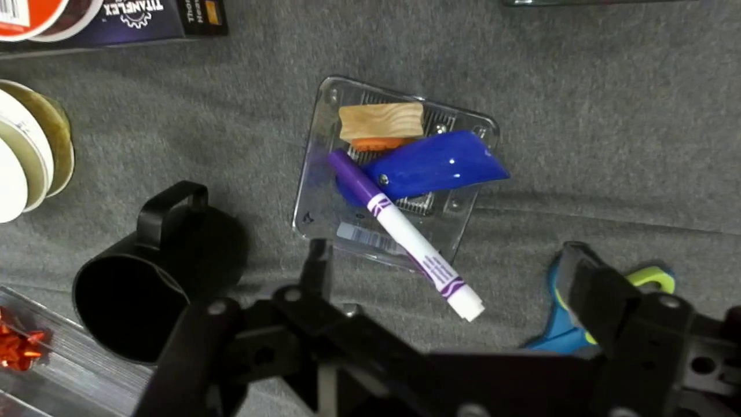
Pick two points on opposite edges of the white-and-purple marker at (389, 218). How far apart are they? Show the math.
True span ≈ 13.7 cm
Endpoints: (330, 153), (478, 316)
Span in the image = √((478 - 330)² + (316 - 153)²) = 220 px
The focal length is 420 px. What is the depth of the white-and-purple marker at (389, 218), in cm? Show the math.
Depth = focal length × true span / span in the image = 420 × 13.7 / 220 = 26.2 cm
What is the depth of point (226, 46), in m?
0.307
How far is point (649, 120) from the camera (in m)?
0.284
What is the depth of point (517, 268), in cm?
33.6
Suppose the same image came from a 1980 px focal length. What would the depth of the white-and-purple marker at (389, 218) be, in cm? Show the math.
Depth = focal length × true span / span in the image = 1980 × 13.7 / 220 = 123.3 cm
